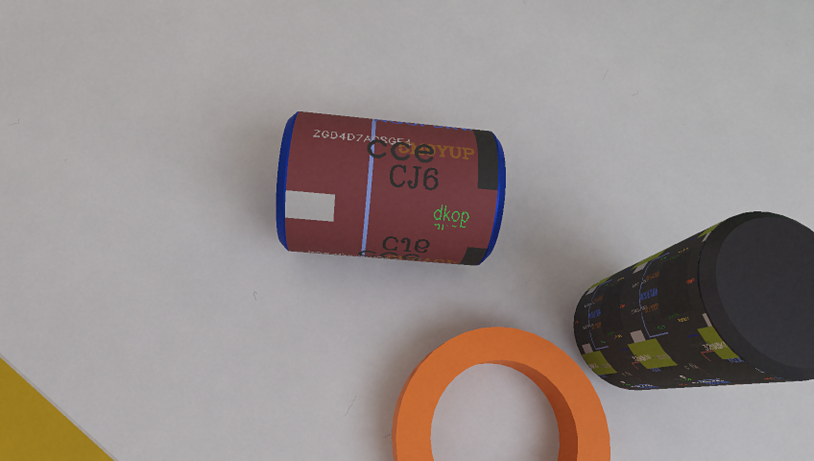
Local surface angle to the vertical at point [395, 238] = 27°
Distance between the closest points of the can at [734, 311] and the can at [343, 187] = 64 mm
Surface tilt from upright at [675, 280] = 0°
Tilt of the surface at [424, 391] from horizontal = 0°
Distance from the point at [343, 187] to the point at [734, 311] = 167 mm
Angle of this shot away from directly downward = 20°
